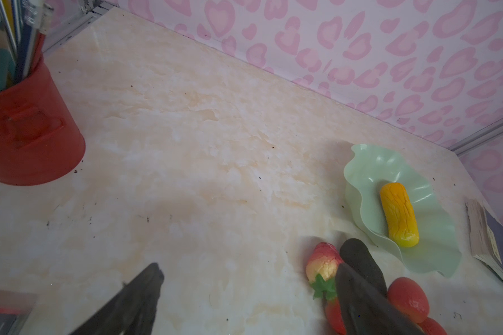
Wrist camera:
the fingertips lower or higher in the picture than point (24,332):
higher
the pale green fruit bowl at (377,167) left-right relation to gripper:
right
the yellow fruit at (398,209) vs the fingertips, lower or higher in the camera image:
higher
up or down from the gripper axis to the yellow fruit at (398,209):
down
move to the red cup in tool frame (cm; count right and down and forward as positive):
(-19.4, -3.2, +10.7)
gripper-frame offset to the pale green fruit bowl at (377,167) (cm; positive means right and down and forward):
(+27.9, +9.2, +28.8)
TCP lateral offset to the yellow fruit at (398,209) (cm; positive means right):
+27.8
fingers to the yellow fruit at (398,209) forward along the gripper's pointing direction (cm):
20.8
